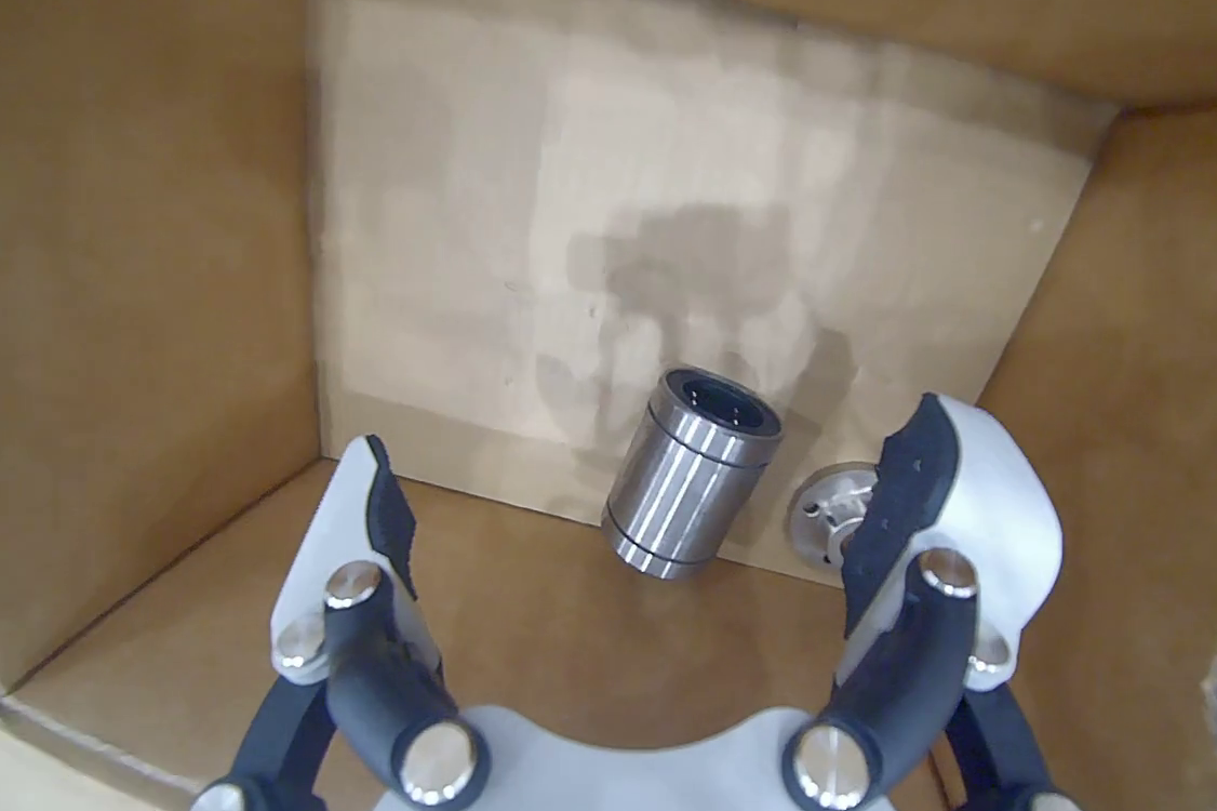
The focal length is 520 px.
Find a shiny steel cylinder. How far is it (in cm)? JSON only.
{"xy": [689, 477], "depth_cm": 17.0}
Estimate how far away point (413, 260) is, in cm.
21.2
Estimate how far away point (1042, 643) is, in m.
0.143
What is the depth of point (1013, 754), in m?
0.070
